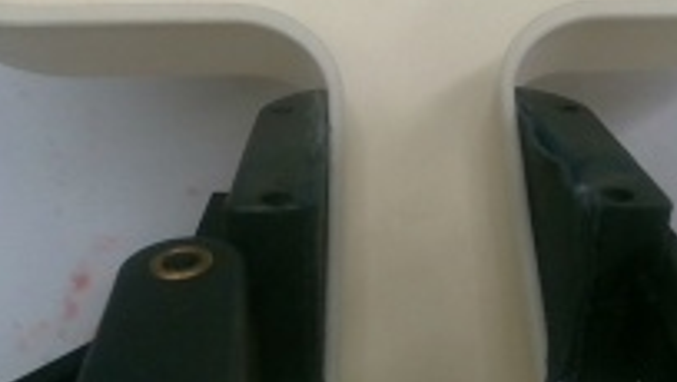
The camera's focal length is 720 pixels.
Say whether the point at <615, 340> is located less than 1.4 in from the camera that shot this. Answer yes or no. No.
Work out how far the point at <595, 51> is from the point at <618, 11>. 0.4 in.
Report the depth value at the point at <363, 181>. 4.2 in.
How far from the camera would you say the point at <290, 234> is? 2.9 in.
